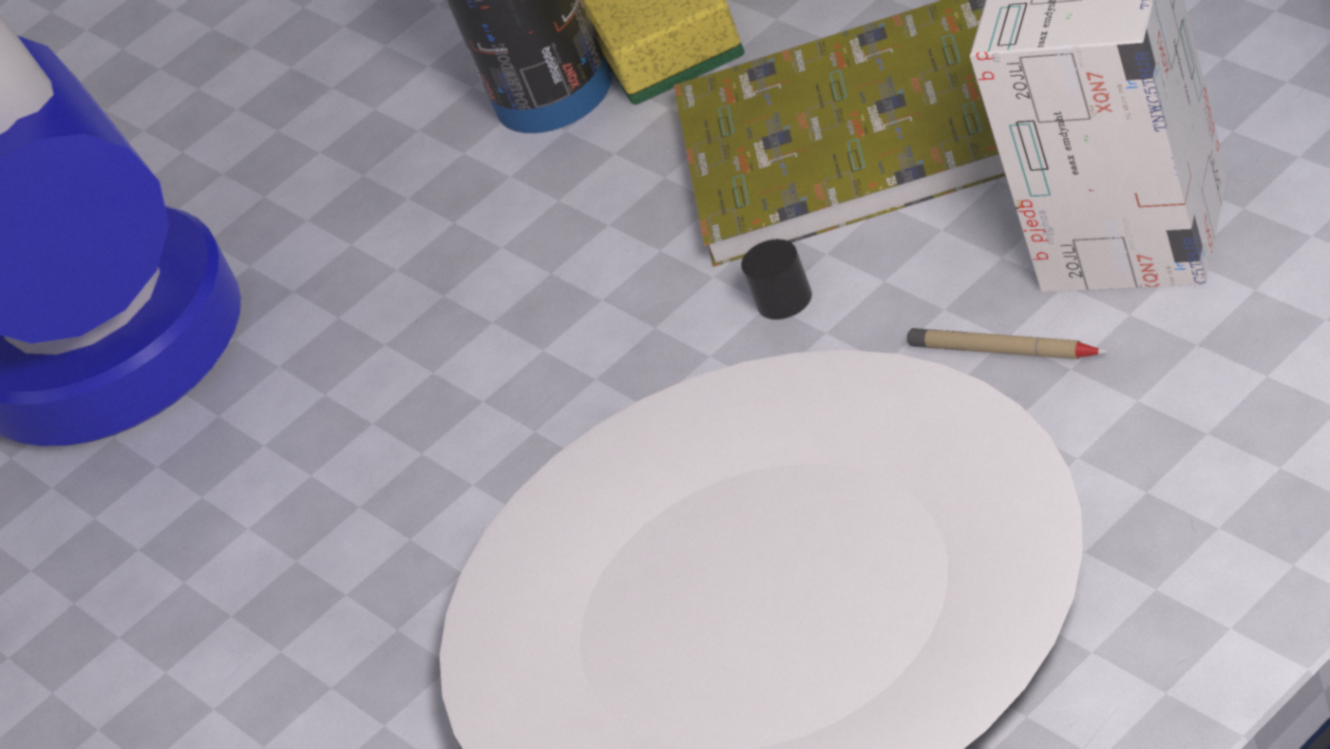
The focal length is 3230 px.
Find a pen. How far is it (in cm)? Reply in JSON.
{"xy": [1000, 343], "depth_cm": 132.6}
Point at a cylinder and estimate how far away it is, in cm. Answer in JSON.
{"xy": [776, 278], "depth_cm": 137.4}
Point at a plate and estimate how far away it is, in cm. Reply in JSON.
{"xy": [771, 567], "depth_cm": 127.6}
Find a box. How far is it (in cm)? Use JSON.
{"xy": [1103, 139], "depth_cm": 128.2}
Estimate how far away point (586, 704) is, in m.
1.250
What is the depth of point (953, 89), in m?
1.446
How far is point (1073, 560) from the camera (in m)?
1.215
